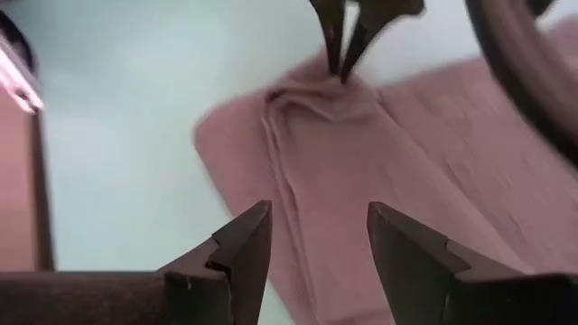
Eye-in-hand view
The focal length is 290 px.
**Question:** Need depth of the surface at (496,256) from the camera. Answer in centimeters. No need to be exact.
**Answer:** 19cm

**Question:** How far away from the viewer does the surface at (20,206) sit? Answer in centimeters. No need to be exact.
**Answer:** 25cm

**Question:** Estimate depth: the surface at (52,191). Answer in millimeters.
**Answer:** 250mm

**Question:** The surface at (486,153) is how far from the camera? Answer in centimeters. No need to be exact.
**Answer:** 22cm

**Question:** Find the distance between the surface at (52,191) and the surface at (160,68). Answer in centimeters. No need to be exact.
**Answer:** 15cm

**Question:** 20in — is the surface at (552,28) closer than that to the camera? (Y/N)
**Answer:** Y

